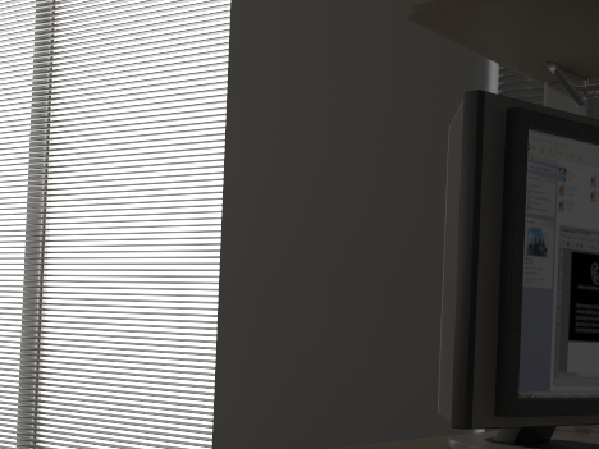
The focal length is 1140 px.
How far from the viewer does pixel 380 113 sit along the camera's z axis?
3.13m

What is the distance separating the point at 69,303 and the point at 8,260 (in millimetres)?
495

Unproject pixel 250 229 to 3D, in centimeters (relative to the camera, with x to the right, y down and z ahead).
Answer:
(-14, 2, 333)

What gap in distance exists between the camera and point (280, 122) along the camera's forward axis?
10.8ft

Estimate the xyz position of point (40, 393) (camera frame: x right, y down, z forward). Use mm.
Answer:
(-936, 610, 4015)

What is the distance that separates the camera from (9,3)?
13.6 feet

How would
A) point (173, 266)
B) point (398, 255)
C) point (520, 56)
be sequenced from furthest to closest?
point (173, 266), point (398, 255), point (520, 56)

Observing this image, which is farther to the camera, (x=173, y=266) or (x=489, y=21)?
(x=173, y=266)

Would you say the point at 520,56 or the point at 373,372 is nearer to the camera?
the point at 520,56

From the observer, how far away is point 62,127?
12.9 ft

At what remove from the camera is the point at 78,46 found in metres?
4.07

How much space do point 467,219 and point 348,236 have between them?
6.10 ft

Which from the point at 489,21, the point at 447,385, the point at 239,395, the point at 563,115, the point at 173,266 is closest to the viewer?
the point at 447,385

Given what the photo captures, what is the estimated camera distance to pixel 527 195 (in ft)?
4.36

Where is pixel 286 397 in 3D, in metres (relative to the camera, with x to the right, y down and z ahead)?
(-0.04, 0.49, 3.20)

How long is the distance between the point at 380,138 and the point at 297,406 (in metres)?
0.77

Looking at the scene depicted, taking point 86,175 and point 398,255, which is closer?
point 398,255

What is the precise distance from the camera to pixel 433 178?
9.91 feet

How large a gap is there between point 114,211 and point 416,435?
4.75 ft

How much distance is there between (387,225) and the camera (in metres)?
3.08

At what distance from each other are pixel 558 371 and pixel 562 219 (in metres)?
0.18

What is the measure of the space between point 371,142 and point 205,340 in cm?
82

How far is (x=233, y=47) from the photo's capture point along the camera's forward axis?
3431mm
